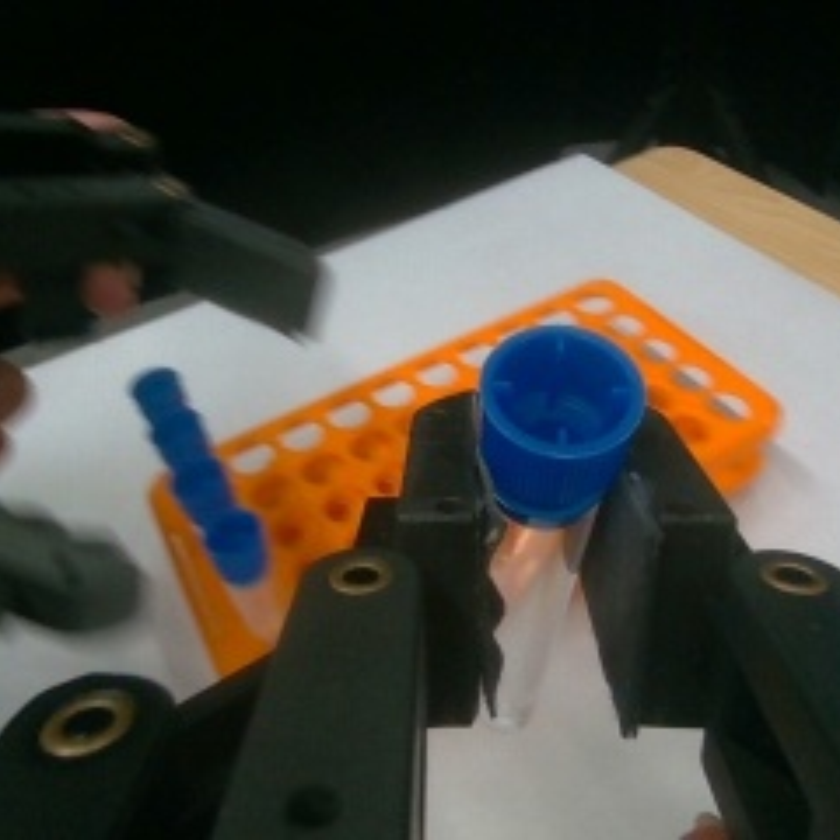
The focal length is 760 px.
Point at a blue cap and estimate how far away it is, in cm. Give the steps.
Position in the image: (558, 379)
Edges: (561, 327), (561, 523)
Apparent span = 523 - 327 = 196 px
Real span ≈ 2.2 cm
Distance from the camera = focal length × real span / apparent span = 760 × 2.2 / 196 = 8.5 cm
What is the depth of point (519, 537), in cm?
8.8
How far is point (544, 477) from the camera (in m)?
0.08
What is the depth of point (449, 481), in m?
0.08
